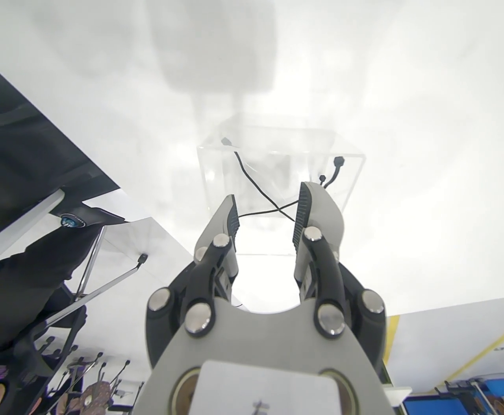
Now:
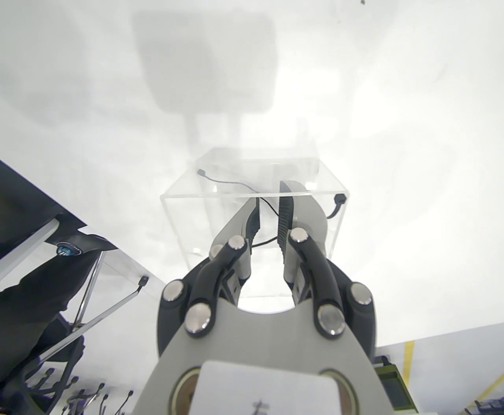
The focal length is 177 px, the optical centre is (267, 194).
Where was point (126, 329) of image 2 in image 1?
[125, 302]
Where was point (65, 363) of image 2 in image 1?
[69, 329]
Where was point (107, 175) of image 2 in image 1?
[135, 135]
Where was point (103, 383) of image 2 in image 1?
[101, 352]
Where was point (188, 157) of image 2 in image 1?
[212, 121]
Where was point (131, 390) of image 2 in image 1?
[128, 360]
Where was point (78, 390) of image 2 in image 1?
[77, 357]
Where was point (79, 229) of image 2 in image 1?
[84, 202]
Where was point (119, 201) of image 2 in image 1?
[144, 162]
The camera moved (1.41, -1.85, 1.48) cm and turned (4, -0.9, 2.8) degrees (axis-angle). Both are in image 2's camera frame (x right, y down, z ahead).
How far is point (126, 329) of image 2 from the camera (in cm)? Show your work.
Same point in image 1: (125, 302)
Lens distortion: small
Without the rotation = (125, 302) rotated by (-4, 0.9, -2.8) degrees = (129, 325)
Parallax in y = 325 - 329 = -4 px, too small to triangulate
Depth ≈ 164.0 cm
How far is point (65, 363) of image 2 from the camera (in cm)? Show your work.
Same point in image 1: (69, 329)
Lens distortion: too large to triangulate
Depth ≈ 78.2 cm
